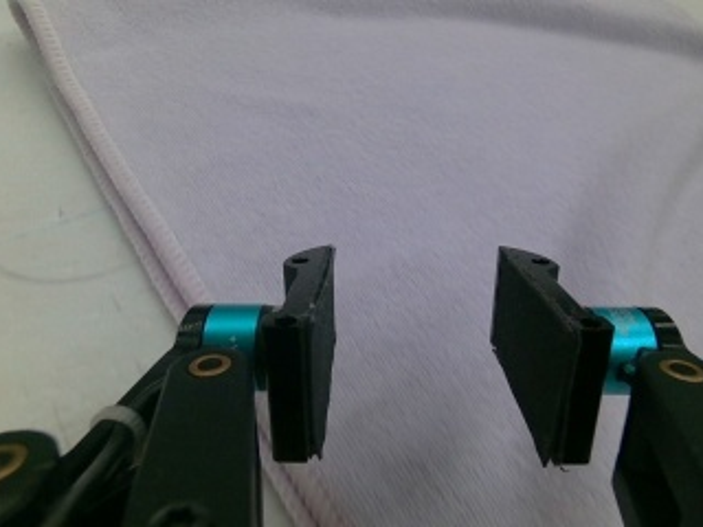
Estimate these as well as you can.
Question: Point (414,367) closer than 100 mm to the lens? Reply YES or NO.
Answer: NO

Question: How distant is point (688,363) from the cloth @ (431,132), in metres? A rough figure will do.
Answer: ~0.15 m

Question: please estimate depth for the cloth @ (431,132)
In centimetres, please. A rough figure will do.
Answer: Roughly 20 cm.

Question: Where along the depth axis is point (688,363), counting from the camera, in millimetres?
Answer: Depth: 66 mm.

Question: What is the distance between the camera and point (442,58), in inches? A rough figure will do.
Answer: Point (442,58) sits about 9 in away.

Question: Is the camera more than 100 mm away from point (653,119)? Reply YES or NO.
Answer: YES

